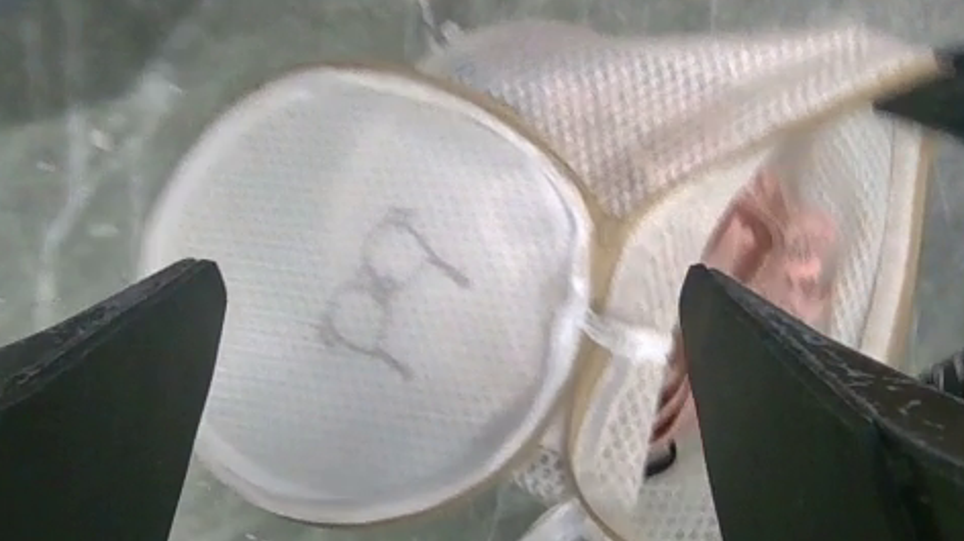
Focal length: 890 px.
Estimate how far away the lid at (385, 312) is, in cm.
28.1
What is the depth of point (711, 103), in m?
0.297
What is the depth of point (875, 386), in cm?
9.2
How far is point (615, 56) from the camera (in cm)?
29.9
